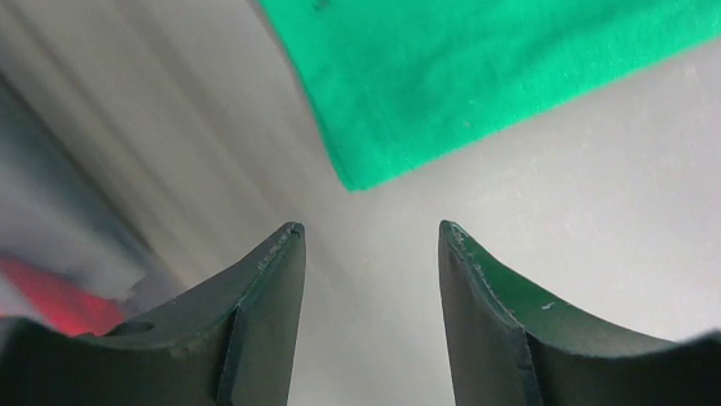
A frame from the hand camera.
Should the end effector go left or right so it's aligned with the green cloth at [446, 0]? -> Right.
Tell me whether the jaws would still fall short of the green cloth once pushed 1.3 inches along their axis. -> Yes.
